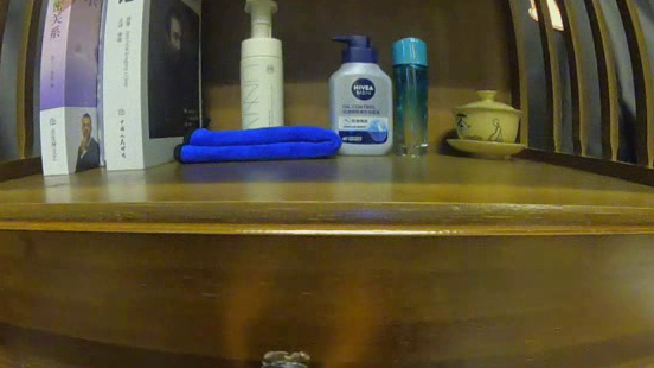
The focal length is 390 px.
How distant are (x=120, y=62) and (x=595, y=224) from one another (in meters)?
0.324

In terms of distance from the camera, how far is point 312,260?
0.129 m

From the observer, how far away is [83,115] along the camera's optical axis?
0.933 feet

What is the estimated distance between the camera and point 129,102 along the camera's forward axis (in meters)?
0.265

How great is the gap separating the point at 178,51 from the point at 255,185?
0.250m

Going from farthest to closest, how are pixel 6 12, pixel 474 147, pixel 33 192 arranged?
pixel 474 147
pixel 6 12
pixel 33 192

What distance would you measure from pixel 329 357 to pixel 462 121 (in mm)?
337

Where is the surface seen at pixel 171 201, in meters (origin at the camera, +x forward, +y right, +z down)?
(0.138, -0.058, 0.006)

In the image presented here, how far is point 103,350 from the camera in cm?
13.3

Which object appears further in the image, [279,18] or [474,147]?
[279,18]

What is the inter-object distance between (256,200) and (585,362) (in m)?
0.175

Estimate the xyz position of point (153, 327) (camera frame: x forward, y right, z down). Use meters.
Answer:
(0.132, -0.068, 0.063)

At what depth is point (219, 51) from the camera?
1.510 feet

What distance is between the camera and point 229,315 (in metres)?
0.131

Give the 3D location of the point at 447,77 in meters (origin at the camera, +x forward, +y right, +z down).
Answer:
(0.469, 0.155, -0.160)

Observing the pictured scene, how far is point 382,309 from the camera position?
5.14 inches

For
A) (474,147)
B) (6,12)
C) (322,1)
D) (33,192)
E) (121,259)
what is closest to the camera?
(121,259)

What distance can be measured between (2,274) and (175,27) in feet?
0.990

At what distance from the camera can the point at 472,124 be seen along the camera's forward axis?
38.6cm

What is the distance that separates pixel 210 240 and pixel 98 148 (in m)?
0.254

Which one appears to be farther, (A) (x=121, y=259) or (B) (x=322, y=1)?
(B) (x=322, y=1)

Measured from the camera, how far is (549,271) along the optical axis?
13.0 cm

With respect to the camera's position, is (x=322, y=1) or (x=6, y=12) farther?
(x=322, y=1)
